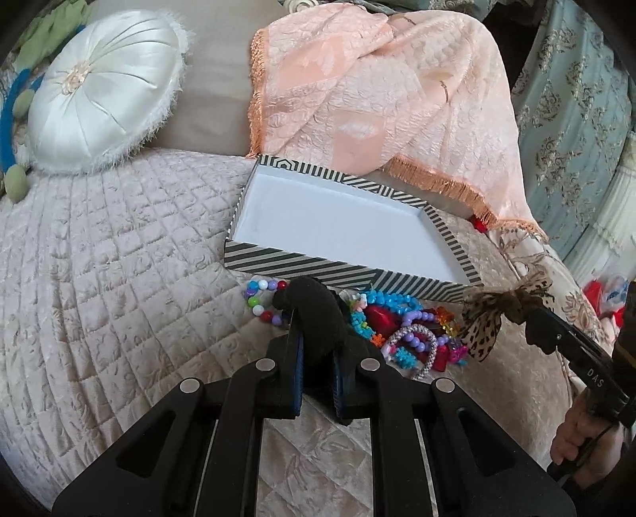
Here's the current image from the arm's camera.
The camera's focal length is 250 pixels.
(1) Which is nearer to us in this shot, the peach fringed throw at pixel (x=382, y=96) or the striped box at pixel (x=302, y=263)? Reply in plain English.
Solution: The striped box is closest.
(2) What's the camera depth reading for the quilted bedspread at pixel (x=111, y=255)? [millimetres] Reply in plain English.
Solution: Close to 190 millimeters.
(3) How far are the peach fringed throw at pixel (x=382, y=96) and the striped box at pixel (x=302, y=263) from each other? [millimetres] Reply in plain English.
Solution: I get 413 millimeters.
(4) i need the depth for the spot at (x=201, y=240)
[millimetres] Reply in plain English.
Solution: Depth: 246 millimeters.
(5) What is the depth value of the spot at (x=133, y=189)? [millimetres] Reply in plain English.
Solution: Roughly 273 millimeters.
(6) How far into the scene is the spot at (x=277, y=64), counting from the camera? [millimetres] Reply in plain English.
Solution: Depth: 354 millimeters.
